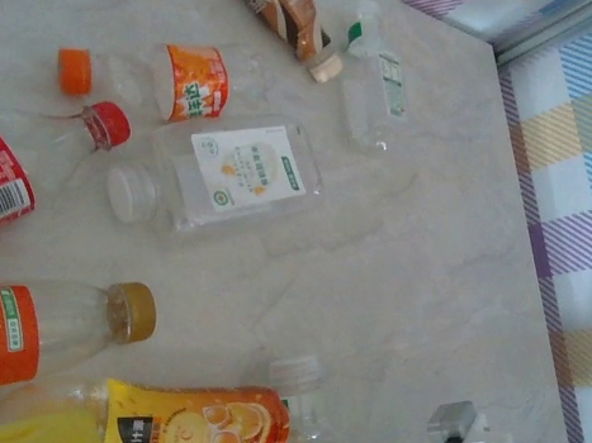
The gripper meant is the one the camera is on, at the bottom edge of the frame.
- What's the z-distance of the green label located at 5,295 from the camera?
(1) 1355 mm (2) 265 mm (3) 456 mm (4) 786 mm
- (2)
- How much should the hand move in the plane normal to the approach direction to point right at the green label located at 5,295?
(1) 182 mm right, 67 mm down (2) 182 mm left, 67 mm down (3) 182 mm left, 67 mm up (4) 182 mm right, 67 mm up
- (2)
